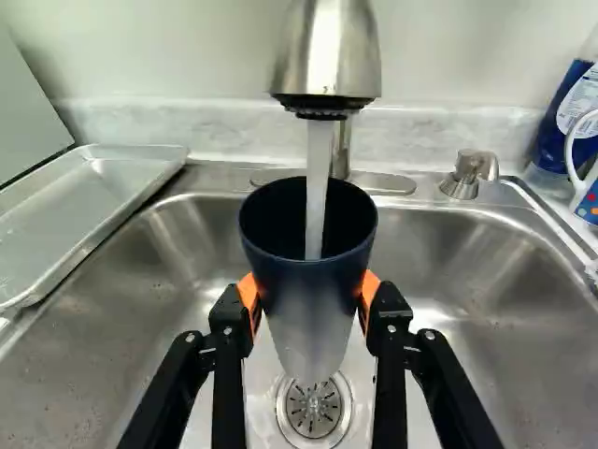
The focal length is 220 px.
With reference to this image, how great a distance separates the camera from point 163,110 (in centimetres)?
39.4

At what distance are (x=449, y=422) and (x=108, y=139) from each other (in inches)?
24.82

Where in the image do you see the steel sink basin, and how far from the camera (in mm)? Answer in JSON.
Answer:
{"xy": [487, 281], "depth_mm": 325}

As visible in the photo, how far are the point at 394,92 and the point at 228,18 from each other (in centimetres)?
27.4

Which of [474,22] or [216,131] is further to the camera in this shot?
[216,131]

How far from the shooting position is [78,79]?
15.35 inches

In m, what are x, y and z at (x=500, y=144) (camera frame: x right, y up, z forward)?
(0.323, 0.153, 0.367)

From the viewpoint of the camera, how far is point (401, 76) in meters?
0.346

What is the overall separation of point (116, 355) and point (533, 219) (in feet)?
1.904

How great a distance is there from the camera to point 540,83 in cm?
32.7

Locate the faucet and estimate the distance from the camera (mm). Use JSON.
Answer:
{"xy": [327, 56], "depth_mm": 81}

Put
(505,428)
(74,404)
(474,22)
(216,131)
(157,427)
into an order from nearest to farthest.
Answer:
(157,427) → (74,404) → (505,428) → (474,22) → (216,131)

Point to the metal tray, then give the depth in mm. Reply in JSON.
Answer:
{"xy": [90, 210], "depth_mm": 317}

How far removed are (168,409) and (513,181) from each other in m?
0.512

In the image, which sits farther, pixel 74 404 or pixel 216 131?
pixel 216 131

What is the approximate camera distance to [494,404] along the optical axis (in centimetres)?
28.8

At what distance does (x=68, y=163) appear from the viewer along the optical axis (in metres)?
0.393

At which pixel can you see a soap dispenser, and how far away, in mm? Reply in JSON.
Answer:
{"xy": [469, 174], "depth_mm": 316}

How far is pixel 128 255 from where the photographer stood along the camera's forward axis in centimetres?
29.2

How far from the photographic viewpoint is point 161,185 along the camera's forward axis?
33.9cm

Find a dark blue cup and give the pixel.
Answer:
(308, 281)

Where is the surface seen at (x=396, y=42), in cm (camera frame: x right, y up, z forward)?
(12.9, 28.1, 31.8)
